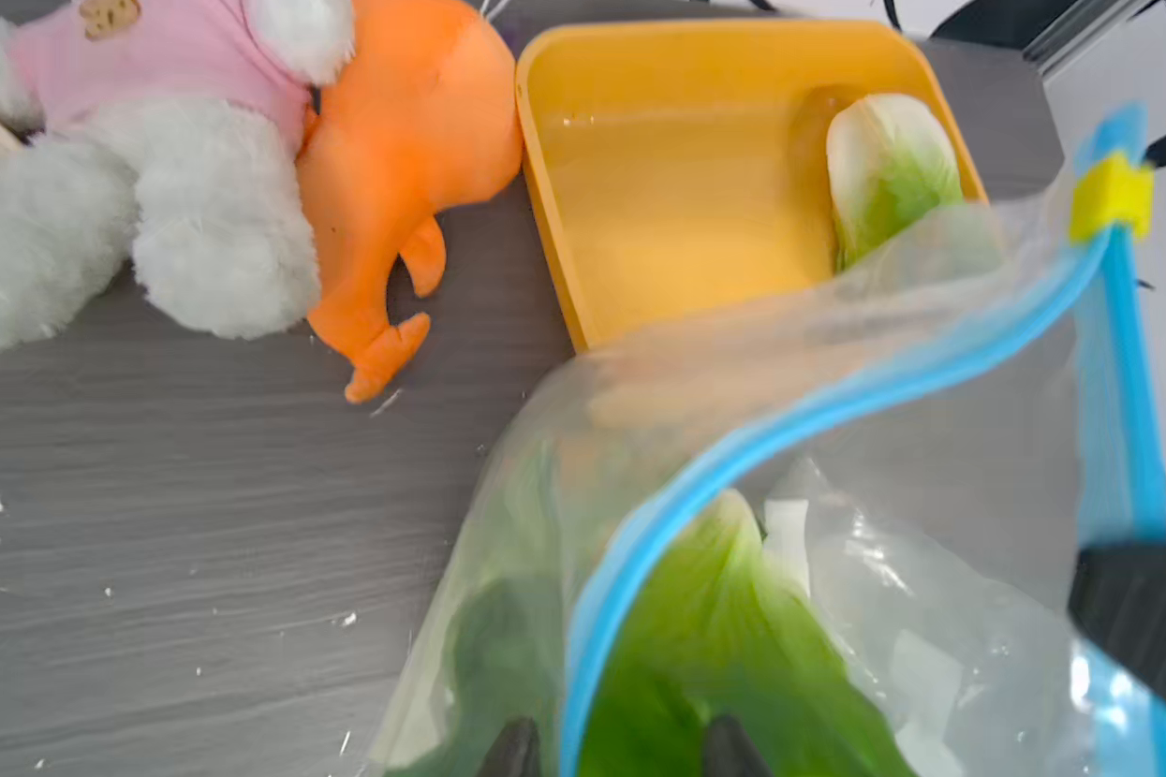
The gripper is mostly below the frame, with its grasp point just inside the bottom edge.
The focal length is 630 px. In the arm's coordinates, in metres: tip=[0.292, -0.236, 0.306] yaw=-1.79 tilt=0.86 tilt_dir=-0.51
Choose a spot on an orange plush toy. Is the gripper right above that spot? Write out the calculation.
Orange plush toy: pixel (416, 141)
Spot straight below the gripper: (451, 667)
Gap right in the image ≈ -0.047 m
Gap up in the image ≈ 0.251 m
Image right, in the arm's axes = (cos(yaw), sin(yaw)) = (cos(-1.79), sin(-1.79)) = (-0.217, -0.976)
Image up, in the arm's axes = (-sin(yaw), cos(yaw)) = (0.976, -0.217)
Move = gap right × image right + gap up × image up = -0.047 × (-0.217, -0.976) + 0.251 × (0.976, -0.217) = (0.255, -0.009) m
Target = tip + move = (0.292, -0.236) + (0.255, -0.009) = (0.547, -0.245) m
Length of the move = √(0.255² + (-0.009)²) = 0.255 m
Lined up (within 0.02 m)? 0.255 ≥ 0.02, so no
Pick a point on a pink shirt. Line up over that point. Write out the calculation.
Pink shirt: pixel (178, 43)
Spot straight below the gripper: (451, 667)
Gap right in the image ≈ -0.155 m
Gap up in the image ≈ 0.260 m
Image right, in the arm's axes = (cos(yaw), sin(yaw)) = (cos(-1.79), sin(-1.79)) = (-0.217, -0.976)
Image up, in the arm's axes = (-sin(yaw), cos(yaw)) = (0.976, -0.217)
Move = gap right × image right + gap up × image up = -0.155 × (-0.217, -0.976) + 0.260 × (0.976, -0.217) = (0.287, 0.095) m
Target = tip + move = (0.292, -0.236) + (0.287, 0.095) = (0.579, -0.141) m
Length of the move = √(0.287² + 0.095²) = 0.302 m
Lined up before moving (within 0.02 m)? 0.302 ≥ 0.02, so no
